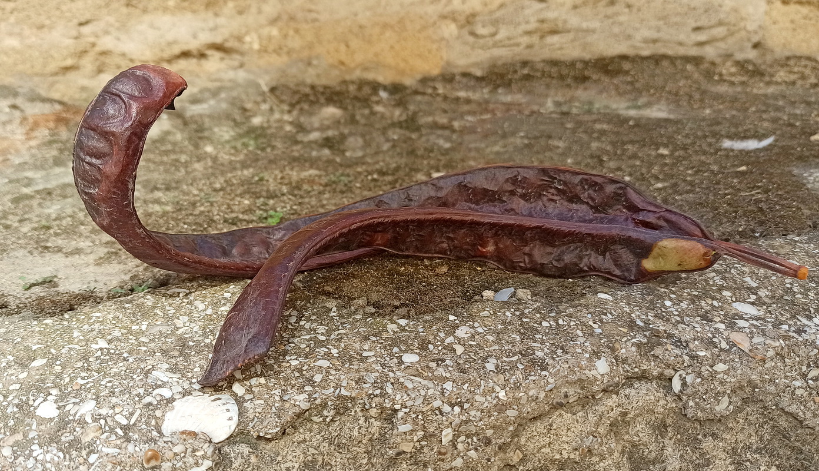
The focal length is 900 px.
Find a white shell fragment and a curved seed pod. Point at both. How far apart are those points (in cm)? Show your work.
White shell fragment: at (203, 416), depth ~ 25.4 cm
Curved seed pod: at (407, 227), depth ~ 29.2 cm
Offset across the image ~ 7.8 cm
Depth offset = 29.2 - 25.4 = 3.8 cm
Distance = sqrt(offset across the image**2 + depth offset**2) = sqrt(7.8**2 + 3.8**2) = 8.7 cm
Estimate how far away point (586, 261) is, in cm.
29.6
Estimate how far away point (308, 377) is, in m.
0.26
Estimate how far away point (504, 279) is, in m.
0.30
